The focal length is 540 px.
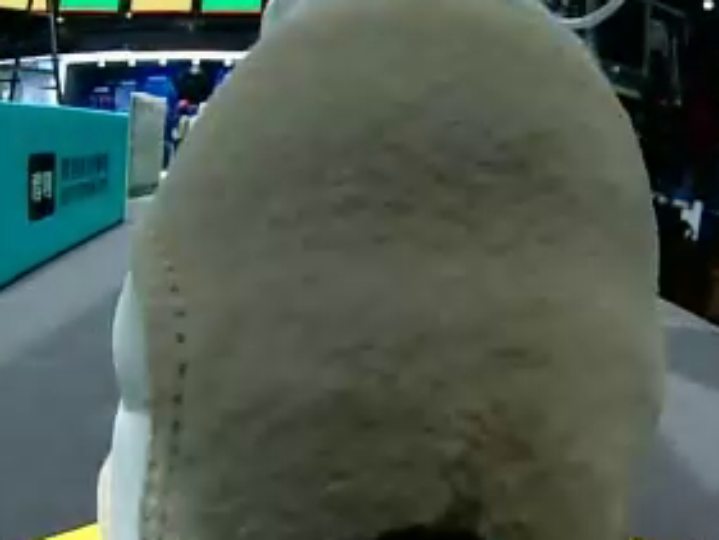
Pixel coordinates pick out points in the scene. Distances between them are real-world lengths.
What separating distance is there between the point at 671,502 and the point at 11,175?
44.7 cm

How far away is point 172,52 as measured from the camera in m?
5.422

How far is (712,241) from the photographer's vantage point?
106.03 inches

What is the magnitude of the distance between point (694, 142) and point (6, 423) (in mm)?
3156

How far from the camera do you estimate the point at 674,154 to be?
2.515 meters

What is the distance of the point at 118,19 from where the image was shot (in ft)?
16.925

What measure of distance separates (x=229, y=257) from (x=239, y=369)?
12mm

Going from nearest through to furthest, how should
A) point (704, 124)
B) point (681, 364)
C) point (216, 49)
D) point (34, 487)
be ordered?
point (34, 487) → point (681, 364) → point (704, 124) → point (216, 49)

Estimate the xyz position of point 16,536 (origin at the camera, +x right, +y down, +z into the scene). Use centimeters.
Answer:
(-10.0, 7.3, 11.9)

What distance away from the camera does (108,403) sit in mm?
205

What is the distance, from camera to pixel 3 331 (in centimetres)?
26.7

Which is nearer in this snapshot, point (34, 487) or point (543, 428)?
point (543, 428)

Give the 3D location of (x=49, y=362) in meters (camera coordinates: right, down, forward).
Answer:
(-0.154, 0.042, 0.235)

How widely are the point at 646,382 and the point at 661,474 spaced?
0.541 ft

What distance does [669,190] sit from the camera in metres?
2.556

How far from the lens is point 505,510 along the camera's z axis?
54 mm

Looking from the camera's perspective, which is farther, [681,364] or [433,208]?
[681,364]

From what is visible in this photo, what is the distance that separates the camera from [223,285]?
0.181 ft

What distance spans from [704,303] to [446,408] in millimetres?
3421

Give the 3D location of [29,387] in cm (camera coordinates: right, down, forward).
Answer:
(-14.9, 4.9, 20.7)

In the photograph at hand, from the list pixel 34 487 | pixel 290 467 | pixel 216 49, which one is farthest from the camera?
pixel 216 49

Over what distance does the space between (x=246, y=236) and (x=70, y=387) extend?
20.3cm

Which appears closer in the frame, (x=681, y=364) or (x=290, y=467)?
(x=290, y=467)
